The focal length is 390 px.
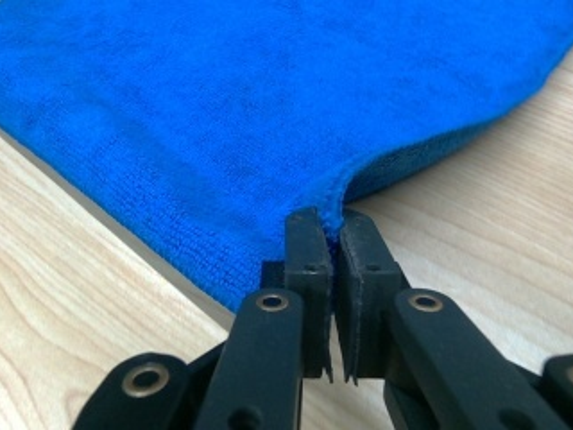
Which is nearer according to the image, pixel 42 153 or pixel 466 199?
pixel 466 199

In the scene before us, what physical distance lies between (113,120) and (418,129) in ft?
0.433

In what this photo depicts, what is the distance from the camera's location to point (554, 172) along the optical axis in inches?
5.59

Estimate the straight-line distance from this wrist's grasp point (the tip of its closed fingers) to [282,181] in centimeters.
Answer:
4.1

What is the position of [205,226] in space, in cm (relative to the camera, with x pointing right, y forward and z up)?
(-2.8, 13.3, -0.4)

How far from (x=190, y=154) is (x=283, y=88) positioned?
5.1 cm

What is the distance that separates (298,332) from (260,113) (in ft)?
0.408

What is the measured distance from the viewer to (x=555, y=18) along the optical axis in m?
0.172

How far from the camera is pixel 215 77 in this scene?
0.183 m

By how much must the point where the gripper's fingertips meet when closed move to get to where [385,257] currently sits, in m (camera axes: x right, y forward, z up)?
(0.010, -0.032, -0.002)

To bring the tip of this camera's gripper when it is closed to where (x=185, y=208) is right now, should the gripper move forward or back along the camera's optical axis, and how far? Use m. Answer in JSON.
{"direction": "forward", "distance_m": 0.028}

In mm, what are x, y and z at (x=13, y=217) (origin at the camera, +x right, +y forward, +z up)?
(-119, 169, -1)

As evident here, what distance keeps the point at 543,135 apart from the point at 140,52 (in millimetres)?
189

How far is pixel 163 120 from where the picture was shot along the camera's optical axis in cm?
17.5

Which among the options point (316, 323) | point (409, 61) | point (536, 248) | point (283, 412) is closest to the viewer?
point (283, 412)

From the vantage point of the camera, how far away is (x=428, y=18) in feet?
0.599

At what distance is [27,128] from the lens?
7.18 inches

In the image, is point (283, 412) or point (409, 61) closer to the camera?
point (283, 412)

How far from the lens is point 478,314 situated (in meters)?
0.124

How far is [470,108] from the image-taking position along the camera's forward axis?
0.511ft

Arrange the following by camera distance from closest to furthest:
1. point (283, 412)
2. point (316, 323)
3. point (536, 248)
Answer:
1. point (283, 412)
2. point (316, 323)
3. point (536, 248)

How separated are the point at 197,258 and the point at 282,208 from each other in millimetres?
34

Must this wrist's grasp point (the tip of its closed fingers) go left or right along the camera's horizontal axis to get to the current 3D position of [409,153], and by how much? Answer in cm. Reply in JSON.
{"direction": "right", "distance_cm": 2.8}

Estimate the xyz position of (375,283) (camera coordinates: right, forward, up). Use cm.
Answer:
(1.7, 7.5, -1.3)

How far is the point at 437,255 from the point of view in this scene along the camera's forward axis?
0.442 ft

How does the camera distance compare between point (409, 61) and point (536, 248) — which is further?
point (409, 61)

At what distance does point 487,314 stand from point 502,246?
25 mm
